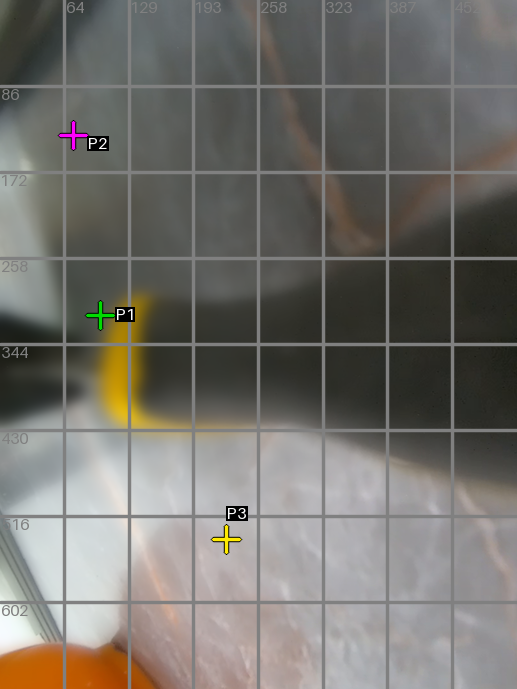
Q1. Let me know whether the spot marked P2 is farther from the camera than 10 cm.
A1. no

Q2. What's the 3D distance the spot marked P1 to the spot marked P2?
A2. It comes to 3.1 cm.

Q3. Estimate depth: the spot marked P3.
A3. The depth is 8.7 cm.

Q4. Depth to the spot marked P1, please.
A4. 8.6 cm or so.

